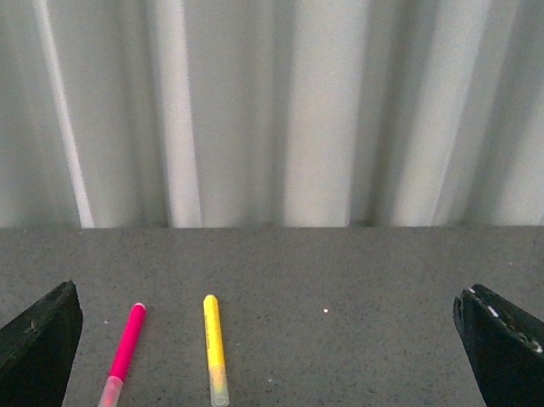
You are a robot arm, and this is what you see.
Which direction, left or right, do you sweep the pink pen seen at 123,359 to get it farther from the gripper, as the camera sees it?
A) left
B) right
A)
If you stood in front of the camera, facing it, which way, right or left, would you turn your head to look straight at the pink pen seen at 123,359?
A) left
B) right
B)
